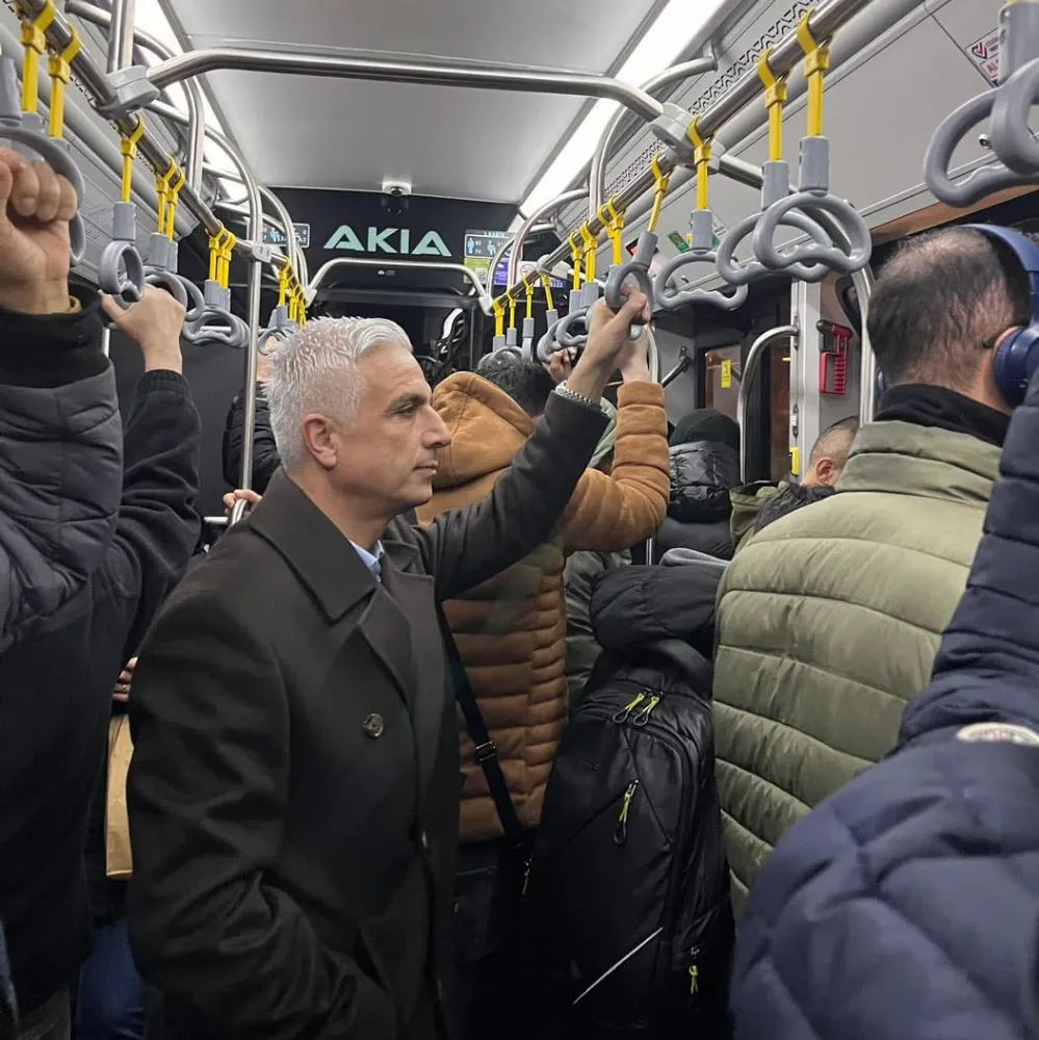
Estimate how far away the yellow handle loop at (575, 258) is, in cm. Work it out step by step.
Opposite edges: (571, 234), (579, 289)
Real size ≈ 16.9 cm
Apparent size = √((579 - 571)² + (289 - 234)²) = 56 px
Focal length ≈ 880 px
Depth = focal length · real size / apparent size = 880 · 16.9 / 56 = 265.6 cm
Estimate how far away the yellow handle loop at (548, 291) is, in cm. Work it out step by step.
Opposite edges: (545, 275), (551, 311)
Real size ≈ 13.8 cm
Apparent size = √((551 - 545)² + (311 - 275)²) = 36 px
Depth = focal length · real size / apparent size = 880 · 13.8 / 36 = 337.3 cm
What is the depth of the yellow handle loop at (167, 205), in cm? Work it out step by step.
Opposite edges: (172, 159), (161, 234)
Real size ≈ 16.5 cm
Apparent size = √((172 - 161)² + (234 - 159)²) = 76 px
Depth = focal length · real size / apparent size = 880 · 16.5 / 76 = 191.1 cm
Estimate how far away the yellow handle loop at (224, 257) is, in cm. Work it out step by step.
Opposite edges: (223, 226), (223, 289)
Real size ≈ 18.9 cm
Apparent size = 289 - 226 = 63 px
Depth = focal length · real size / apparent size = 880 · 18.9 / 63 = 264.0 cm
